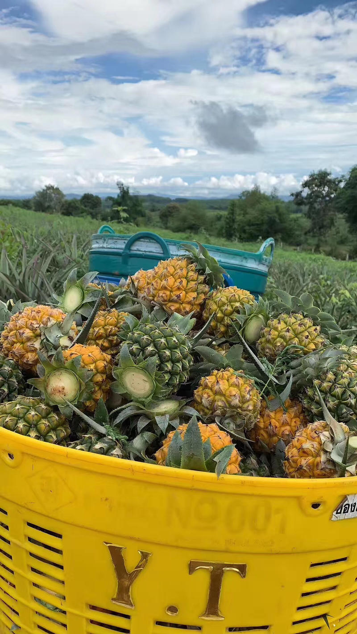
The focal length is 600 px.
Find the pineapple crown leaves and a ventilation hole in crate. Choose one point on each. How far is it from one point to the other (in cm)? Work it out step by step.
Pineapple crown leaves: pixel (155, 414), depth ≈ 91.9 cm
Ventilation hole in crate: pixel (177, 626), depth ≈ 79.8 cm
Offset across the image ≈ 26.2 cm
Depth offset = 91.9 - 79.8 = 12.1 cm
Straight-line distance = √(offset across the image² + depth offset²) = √(26.2² + 12.1²) = 28.9 cm
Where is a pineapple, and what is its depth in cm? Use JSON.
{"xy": [153, 357], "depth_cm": 90.4}
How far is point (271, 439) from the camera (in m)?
1.014
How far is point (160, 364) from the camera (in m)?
0.938
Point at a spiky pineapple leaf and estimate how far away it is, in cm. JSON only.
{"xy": [193, 448], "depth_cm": 74.6}
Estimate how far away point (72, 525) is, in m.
0.771
